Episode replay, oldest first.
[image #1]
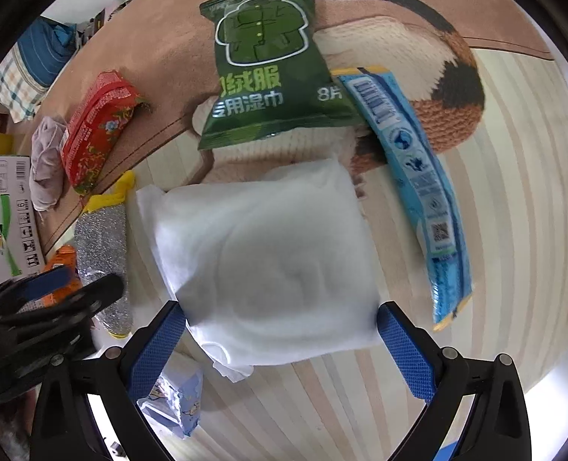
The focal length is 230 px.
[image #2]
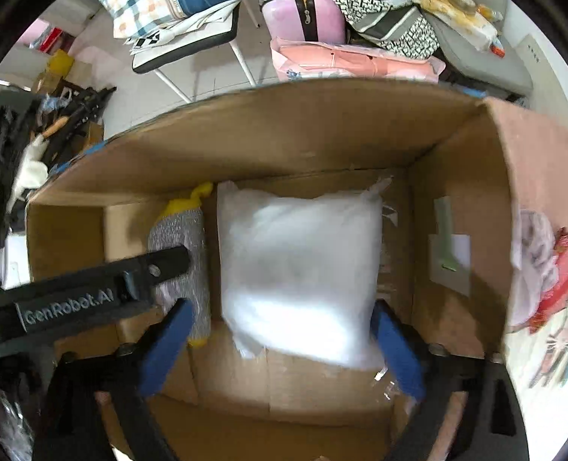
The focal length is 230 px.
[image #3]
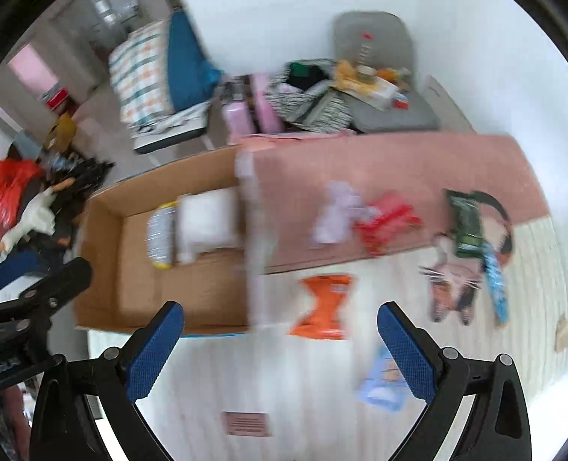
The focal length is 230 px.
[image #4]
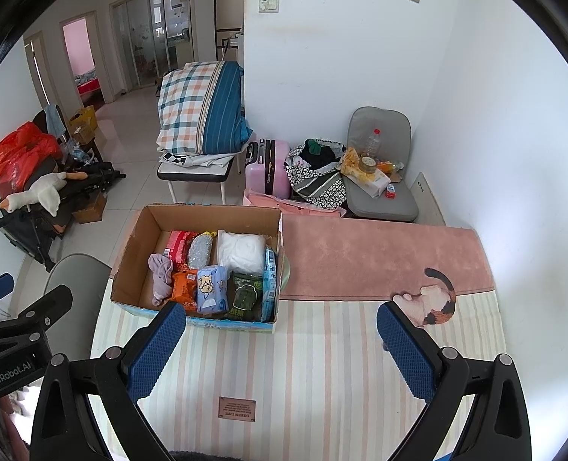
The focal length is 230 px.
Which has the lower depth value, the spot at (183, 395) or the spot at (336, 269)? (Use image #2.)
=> The spot at (336, 269)
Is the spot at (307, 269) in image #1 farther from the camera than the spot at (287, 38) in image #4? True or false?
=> False
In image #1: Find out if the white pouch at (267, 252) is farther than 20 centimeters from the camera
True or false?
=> False
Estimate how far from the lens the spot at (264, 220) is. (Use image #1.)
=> 10.5 centimeters
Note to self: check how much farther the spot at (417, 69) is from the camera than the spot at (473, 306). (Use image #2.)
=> 37.9 centimeters
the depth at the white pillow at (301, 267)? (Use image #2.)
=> 11.2 centimeters
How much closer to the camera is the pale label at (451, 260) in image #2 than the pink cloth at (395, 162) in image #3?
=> 29.4 centimeters
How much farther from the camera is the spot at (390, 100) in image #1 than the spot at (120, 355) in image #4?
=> 5.3 centimeters
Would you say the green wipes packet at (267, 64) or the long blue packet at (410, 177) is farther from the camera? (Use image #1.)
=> The long blue packet
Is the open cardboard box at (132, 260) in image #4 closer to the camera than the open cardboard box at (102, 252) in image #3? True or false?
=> False
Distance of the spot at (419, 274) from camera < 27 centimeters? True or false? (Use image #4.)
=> False
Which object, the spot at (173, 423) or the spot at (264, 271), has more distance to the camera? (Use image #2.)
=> The spot at (173, 423)
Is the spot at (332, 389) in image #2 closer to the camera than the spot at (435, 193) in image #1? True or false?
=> False
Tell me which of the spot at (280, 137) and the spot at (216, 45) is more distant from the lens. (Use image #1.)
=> The spot at (280, 137)
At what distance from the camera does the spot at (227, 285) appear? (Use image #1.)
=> 10.6 centimeters
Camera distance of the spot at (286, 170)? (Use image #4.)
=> 110.4 centimeters
